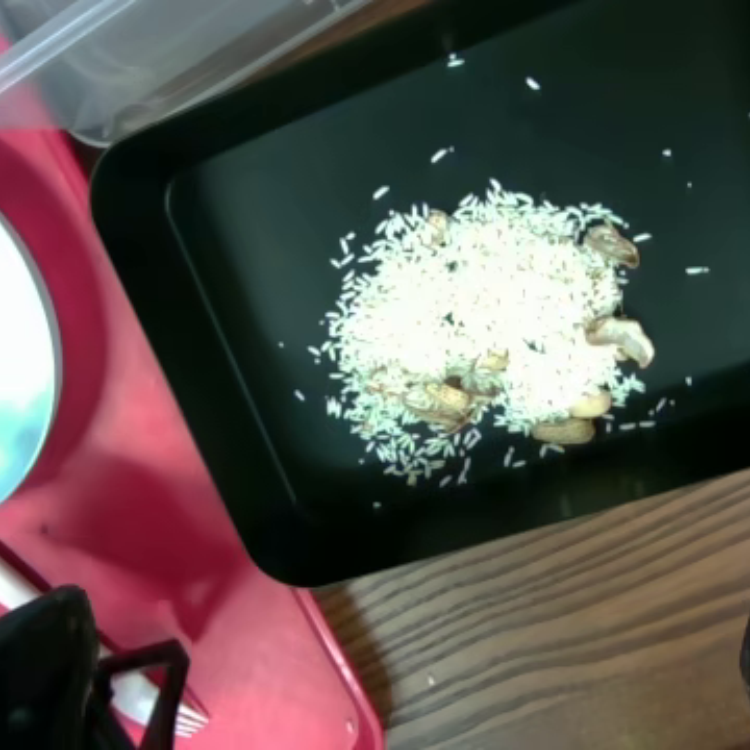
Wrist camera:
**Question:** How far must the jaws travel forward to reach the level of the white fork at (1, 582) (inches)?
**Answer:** Approximately 7.3 inches.

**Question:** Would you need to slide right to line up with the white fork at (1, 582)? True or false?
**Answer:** false

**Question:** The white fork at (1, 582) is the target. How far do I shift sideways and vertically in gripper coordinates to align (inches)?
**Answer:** Left: 8.2 inches / down: 6.3 inches.

